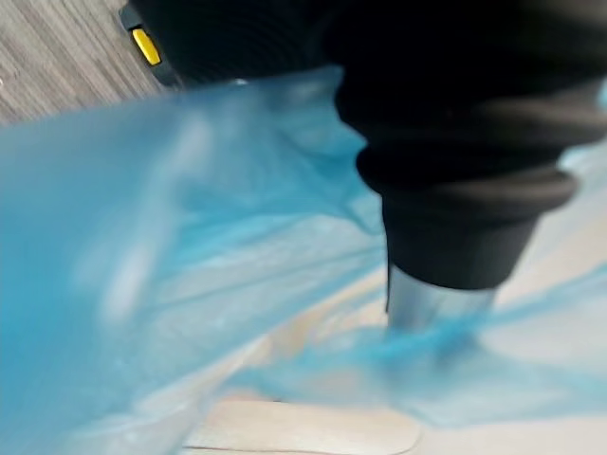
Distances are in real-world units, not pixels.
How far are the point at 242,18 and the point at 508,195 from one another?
13.0cm

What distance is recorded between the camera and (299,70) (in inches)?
5.52

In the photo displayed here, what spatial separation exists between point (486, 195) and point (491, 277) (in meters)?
0.05

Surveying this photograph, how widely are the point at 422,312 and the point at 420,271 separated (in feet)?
0.09

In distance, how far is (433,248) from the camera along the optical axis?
14.0cm

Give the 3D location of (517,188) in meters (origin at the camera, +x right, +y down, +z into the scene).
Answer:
(0.079, -0.018, 0.112)

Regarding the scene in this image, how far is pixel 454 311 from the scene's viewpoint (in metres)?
0.18

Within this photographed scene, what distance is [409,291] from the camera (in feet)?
0.53

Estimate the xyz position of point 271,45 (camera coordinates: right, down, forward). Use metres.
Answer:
(-0.018, -0.084, 0.128)

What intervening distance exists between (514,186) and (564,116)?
0.093 feet

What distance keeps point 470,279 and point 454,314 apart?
51mm

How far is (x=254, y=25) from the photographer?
0.12 metres

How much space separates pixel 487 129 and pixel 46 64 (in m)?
1.14

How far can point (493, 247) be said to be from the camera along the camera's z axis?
0.13 m

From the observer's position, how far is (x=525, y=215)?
0.388ft

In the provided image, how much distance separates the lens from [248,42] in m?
0.13

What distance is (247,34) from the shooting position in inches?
5.02

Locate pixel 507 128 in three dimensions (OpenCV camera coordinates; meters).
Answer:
(0.068, -0.037, 0.100)
